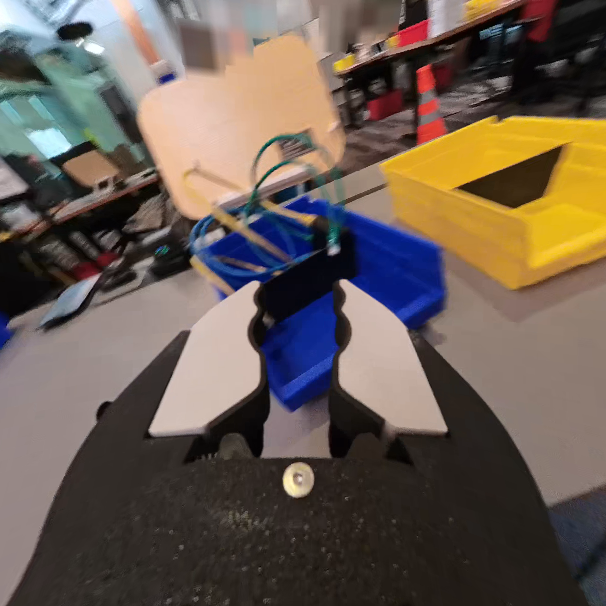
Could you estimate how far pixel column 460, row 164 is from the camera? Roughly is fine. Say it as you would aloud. forty-seven centimetres
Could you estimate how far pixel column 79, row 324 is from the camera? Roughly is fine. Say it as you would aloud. fifty-nine centimetres
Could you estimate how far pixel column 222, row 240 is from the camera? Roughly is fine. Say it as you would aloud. forty-two centimetres
